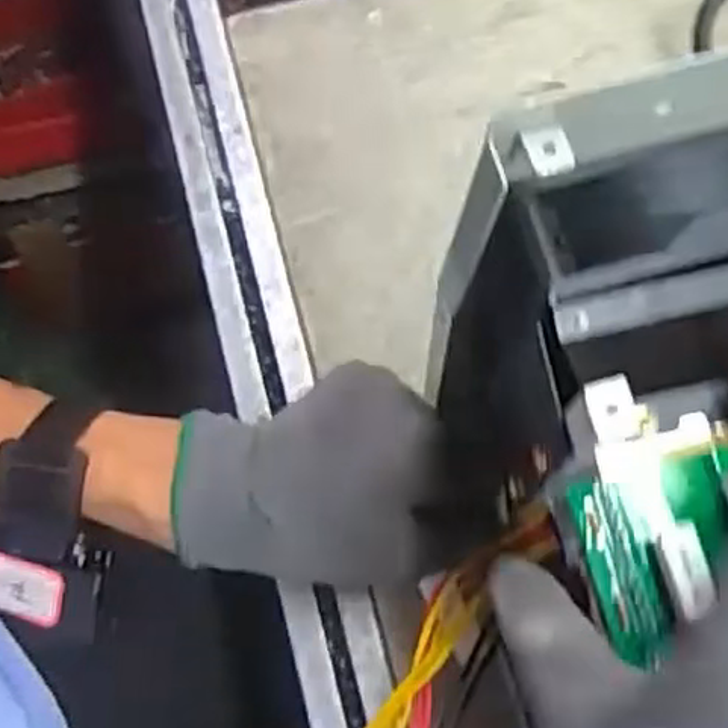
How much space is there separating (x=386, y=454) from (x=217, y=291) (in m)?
0.163

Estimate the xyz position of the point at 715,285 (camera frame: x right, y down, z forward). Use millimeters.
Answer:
(95, -21, 267)

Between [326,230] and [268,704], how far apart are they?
30.5 centimetres

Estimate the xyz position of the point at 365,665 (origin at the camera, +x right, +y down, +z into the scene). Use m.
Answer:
(0.001, 0.135, 0.439)

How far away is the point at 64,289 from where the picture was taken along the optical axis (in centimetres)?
113.7

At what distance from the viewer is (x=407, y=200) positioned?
1.710 feet

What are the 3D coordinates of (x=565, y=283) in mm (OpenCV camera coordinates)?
(55, -21, 272)

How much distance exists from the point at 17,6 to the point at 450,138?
586mm

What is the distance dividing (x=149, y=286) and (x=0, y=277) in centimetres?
15.7

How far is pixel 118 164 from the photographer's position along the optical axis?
98.4 cm

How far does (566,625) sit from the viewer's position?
245 millimetres

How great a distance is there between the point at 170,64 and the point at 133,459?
0.250m

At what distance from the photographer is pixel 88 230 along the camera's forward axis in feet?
3.501

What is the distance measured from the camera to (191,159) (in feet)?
1.757

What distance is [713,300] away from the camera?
26.6 centimetres

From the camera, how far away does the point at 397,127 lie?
53.9 centimetres

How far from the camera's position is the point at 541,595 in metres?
0.254
